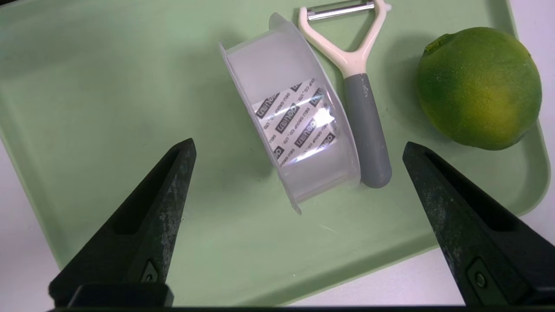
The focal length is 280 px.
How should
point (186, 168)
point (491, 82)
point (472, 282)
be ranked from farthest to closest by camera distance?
point (491, 82)
point (186, 168)
point (472, 282)

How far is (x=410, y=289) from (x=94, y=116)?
28.8 centimetres

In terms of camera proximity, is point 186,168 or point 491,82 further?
point 491,82

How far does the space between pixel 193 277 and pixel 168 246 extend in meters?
0.15

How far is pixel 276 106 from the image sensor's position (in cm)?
11.7

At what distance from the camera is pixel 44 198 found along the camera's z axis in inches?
8.17

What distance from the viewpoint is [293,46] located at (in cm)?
12.2

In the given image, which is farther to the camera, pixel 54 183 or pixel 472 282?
pixel 54 183

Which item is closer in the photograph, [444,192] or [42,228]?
[444,192]

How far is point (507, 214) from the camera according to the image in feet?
0.26

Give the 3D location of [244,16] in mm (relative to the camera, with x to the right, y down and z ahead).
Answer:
(-24, -106, 209)

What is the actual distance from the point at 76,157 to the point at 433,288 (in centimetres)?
30.7

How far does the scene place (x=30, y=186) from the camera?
203 millimetres

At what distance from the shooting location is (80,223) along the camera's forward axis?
0.692ft

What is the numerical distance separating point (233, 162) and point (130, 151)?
7.8 cm

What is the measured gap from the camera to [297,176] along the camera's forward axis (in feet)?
0.41

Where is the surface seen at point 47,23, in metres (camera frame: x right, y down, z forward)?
(-0.165, -0.097, 0.199)

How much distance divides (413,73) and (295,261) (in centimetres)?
17.7

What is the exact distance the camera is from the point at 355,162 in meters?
0.13

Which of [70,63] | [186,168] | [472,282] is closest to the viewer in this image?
[472,282]

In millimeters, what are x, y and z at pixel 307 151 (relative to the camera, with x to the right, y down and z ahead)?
(13, -3, 123)

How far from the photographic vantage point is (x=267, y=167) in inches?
8.58

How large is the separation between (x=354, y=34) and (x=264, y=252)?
18.5 centimetres
